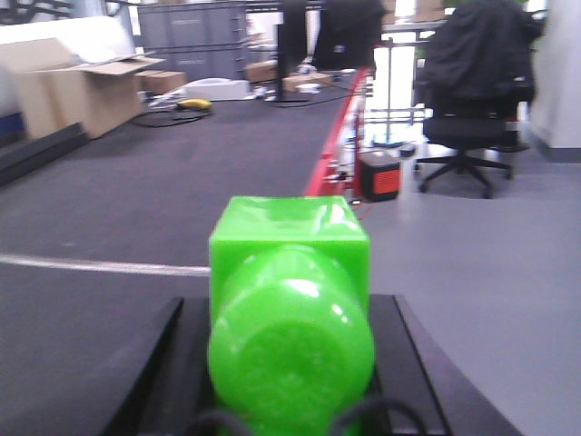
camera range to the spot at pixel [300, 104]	6.6 ft
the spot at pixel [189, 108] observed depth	6.8 ft
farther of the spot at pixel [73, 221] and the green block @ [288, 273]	the spot at pixel [73, 221]
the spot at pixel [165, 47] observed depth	8.3 ft
